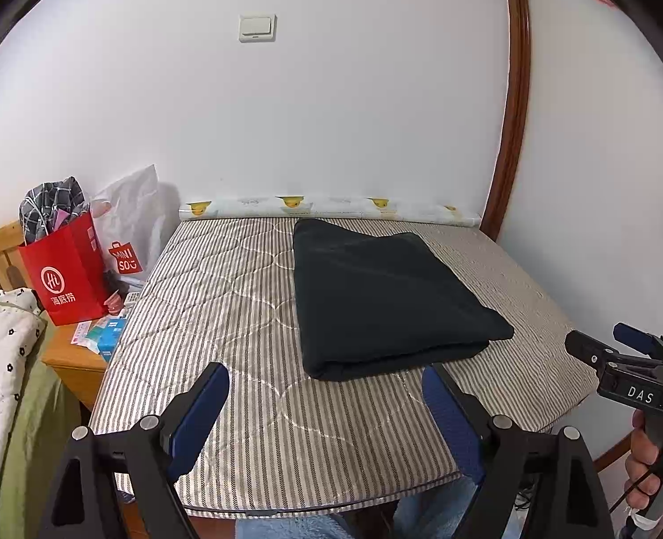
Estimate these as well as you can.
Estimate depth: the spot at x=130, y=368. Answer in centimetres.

Around 26.3 cm

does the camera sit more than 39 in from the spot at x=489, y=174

No

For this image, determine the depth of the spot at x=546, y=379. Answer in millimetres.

Around 304 mm

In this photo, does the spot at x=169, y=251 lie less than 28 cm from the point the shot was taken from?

No

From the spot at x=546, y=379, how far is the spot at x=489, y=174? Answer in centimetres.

Around 66.9 cm

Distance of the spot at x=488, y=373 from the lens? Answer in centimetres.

Around 31.7 cm

